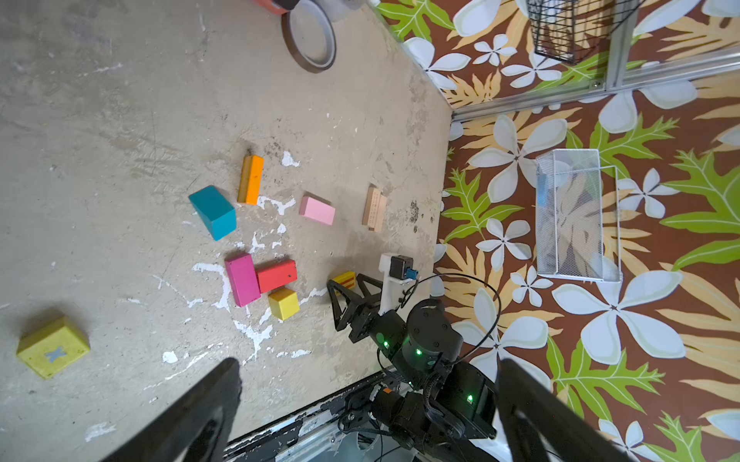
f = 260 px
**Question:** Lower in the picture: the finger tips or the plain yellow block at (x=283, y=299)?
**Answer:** The finger tips.

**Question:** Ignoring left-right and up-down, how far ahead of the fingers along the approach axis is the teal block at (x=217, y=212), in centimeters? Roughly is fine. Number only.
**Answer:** 22

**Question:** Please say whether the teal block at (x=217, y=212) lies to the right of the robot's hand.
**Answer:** No.

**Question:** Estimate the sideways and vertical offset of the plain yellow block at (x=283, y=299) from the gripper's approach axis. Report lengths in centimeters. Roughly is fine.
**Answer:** 12 left and 16 down

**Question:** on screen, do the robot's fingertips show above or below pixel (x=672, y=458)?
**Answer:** Above.

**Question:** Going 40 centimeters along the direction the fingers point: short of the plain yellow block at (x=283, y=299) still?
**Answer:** No.

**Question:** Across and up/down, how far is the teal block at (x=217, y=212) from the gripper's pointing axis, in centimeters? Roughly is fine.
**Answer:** 17 left and 3 down

